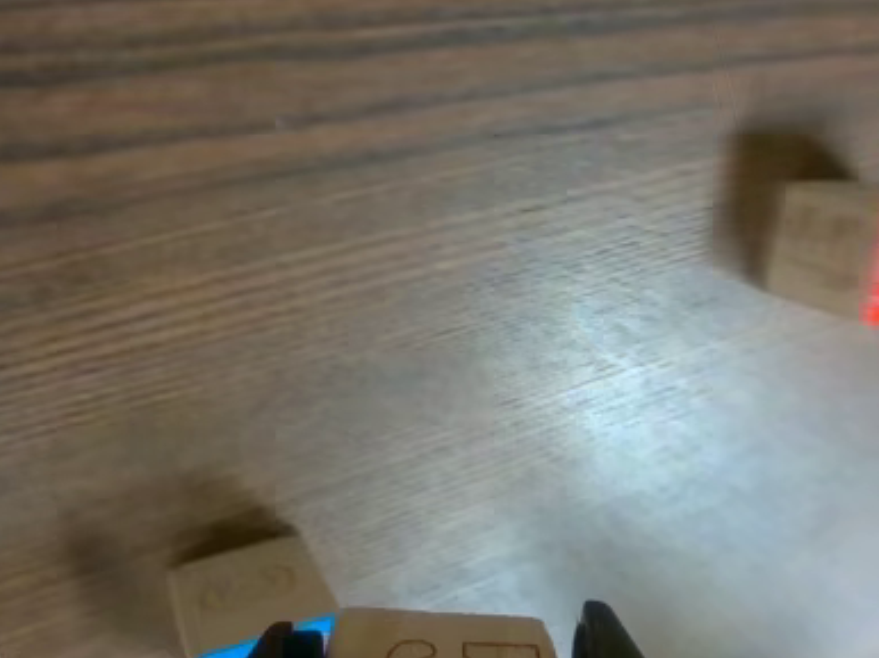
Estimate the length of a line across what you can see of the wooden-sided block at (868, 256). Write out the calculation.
Physical size ≈ 3.1 cm
Edge pixels: (860, 318), (878, 184)
Size in the image = √((878 - 860)² + (318 - 184)²) = 135 px
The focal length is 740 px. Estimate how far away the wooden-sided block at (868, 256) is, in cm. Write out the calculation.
Depth = focal length · physical size / size in the image = 740 · 3.1 / 135 = 17.0 cm
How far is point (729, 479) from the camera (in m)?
0.23
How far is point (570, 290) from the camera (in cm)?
17.6
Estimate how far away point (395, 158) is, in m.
0.15
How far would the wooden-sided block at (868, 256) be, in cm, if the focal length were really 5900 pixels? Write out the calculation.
Depth = focal length · physical size / size in the image = 5900 · 3.1 / 135 = 135.5 cm
